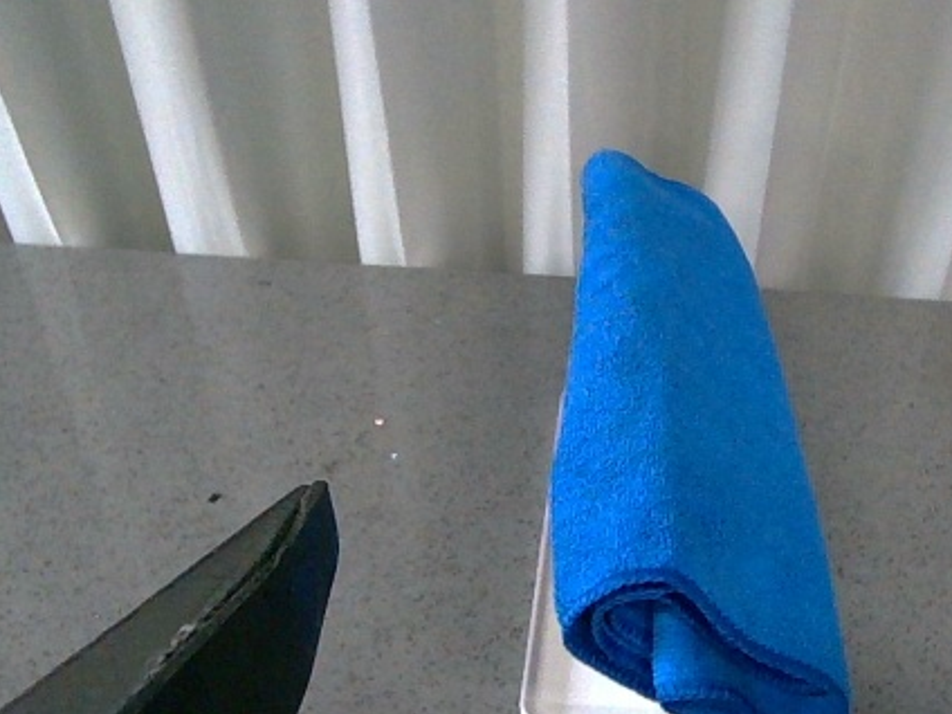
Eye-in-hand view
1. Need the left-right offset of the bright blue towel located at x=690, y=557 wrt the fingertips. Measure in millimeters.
right 18 millimeters
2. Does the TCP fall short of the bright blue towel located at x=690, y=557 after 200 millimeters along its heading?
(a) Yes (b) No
(b)
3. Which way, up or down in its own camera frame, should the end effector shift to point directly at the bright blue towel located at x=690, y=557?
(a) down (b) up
(a)
